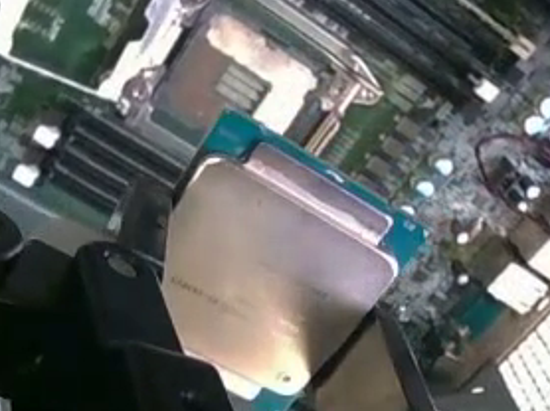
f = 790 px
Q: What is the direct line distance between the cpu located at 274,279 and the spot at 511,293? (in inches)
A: ~9.2 inches
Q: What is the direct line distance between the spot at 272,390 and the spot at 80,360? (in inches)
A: ~2.6 inches
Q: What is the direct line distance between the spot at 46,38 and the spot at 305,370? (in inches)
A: ~8.8 inches
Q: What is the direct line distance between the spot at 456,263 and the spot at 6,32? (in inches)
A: ~8.7 inches
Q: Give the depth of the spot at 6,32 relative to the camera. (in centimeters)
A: Roughly 29.2 centimeters from the viewpoint.
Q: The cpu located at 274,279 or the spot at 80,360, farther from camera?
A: the cpu located at 274,279
